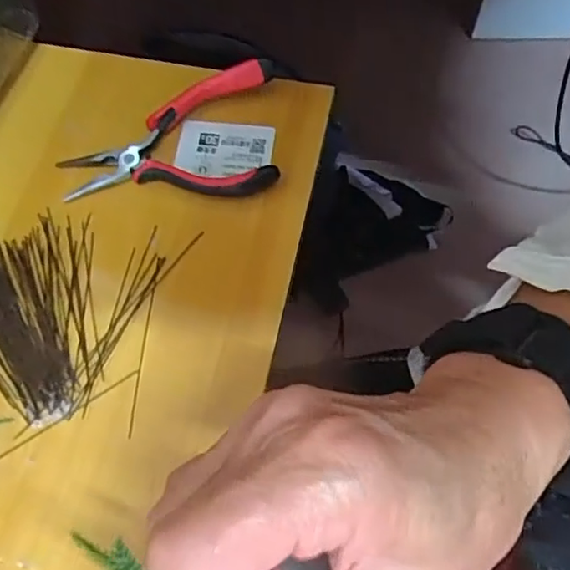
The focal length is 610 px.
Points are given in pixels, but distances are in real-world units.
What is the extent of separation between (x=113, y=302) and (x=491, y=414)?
0.21 m

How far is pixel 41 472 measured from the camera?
0.962 feet

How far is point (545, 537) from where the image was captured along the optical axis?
8.30 inches

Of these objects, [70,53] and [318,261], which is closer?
[70,53]

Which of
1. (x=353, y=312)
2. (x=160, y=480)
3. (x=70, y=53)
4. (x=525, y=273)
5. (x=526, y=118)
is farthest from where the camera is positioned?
(x=526, y=118)

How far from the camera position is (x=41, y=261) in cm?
34.5

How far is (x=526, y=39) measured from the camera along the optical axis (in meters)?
1.10

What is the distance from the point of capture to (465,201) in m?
0.94

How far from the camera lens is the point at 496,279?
2.860 ft

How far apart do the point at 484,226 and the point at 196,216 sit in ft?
2.14

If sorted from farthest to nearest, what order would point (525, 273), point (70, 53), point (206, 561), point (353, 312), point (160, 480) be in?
point (353, 312), point (70, 53), point (160, 480), point (525, 273), point (206, 561)

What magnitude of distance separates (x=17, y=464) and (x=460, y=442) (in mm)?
221

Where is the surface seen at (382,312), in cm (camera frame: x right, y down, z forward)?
(13.8, 3.8, 86.2)

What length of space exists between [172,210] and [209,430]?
0.430 ft

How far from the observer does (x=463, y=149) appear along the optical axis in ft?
3.30

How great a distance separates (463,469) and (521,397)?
0.144 ft

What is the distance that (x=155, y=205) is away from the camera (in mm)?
361

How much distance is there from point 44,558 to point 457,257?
0.72 metres

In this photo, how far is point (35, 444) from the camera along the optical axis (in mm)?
299

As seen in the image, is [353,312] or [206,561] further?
[353,312]

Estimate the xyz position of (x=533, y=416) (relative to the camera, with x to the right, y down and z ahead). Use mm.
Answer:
(79, 42, 194)

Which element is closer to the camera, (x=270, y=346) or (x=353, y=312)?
(x=270, y=346)

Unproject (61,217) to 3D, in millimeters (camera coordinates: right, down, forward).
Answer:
(-130, -39, 356)
